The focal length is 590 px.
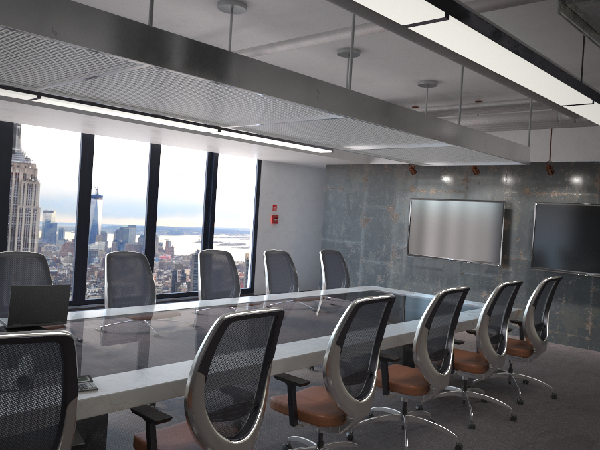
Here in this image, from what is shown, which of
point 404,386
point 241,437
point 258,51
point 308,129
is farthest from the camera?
point 258,51

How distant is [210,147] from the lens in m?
9.31

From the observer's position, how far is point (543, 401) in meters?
5.46

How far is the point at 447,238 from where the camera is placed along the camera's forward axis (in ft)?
30.3

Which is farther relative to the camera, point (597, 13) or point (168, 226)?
point (168, 226)

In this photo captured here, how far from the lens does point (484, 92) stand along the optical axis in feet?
25.7

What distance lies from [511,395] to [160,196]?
20.4 ft

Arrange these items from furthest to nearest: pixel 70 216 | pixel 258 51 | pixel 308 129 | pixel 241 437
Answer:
1. pixel 70 216
2. pixel 258 51
3. pixel 308 129
4. pixel 241 437

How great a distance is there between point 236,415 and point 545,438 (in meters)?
2.88

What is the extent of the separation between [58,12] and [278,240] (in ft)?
29.7

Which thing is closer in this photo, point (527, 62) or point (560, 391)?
point (527, 62)

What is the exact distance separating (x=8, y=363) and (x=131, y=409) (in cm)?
87

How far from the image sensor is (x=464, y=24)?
8.40ft

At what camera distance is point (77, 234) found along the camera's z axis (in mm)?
8568

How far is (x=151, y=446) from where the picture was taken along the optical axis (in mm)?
2715

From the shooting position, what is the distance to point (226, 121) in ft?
15.8

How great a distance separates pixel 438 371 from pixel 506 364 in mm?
3155

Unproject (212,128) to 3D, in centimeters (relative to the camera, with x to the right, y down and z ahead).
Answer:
(-96, -106, 649)

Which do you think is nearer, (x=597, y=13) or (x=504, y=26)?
(x=597, y=13)

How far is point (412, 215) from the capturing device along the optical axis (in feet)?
31.7

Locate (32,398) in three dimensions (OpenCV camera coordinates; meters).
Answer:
(-0.95, 0.62, 2.11)

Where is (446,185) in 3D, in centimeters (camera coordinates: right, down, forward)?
(234, -64, 940)

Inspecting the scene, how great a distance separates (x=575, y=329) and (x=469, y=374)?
3.89m
